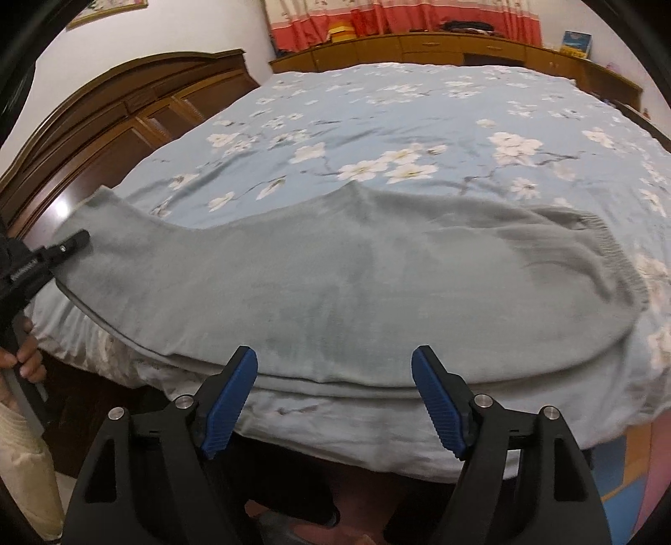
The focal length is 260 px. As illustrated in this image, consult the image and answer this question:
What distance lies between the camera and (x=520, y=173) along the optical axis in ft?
0.83

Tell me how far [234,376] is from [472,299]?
0.509 feet

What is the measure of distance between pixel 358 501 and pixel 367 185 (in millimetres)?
599

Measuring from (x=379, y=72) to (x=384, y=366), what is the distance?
1257 millimetres

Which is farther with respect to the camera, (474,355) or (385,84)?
(385,84)

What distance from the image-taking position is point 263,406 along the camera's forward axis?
180mm

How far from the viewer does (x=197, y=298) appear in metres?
0.24

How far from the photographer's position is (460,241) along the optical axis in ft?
0.64

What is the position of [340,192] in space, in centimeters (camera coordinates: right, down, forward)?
(0.5, -10.0, 27.7)

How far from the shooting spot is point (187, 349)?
0.20m

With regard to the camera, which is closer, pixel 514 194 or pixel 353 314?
pixel 353 314

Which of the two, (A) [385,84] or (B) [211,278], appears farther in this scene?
(A) [385,84]

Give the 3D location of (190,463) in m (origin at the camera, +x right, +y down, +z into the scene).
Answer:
(-0.037, 0.047, 0.046)

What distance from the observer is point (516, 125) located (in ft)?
1.12

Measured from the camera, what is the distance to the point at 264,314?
20.9 centimetres

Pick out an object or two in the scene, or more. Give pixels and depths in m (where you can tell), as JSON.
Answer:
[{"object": "light blue floral cover", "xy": [399, 118], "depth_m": 0.433}, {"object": "dark wooden headboard", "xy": [126, 113]}]

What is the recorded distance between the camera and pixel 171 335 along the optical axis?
0.720 feet

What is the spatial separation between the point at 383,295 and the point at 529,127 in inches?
19.11
